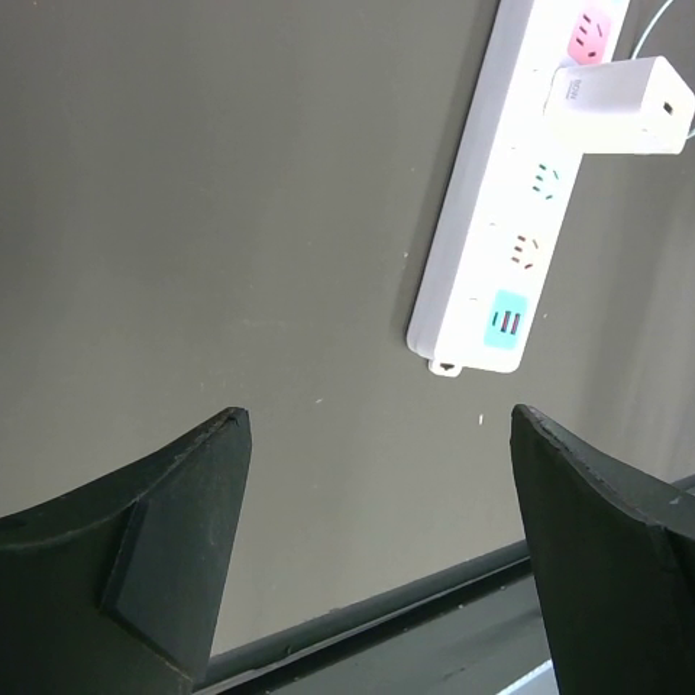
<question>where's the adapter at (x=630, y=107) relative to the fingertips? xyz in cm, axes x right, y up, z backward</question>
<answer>(12.3, 13.6, -12.2)</answer>
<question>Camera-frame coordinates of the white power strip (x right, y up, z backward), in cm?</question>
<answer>(7.6, 9.5, -30.8)</answer>
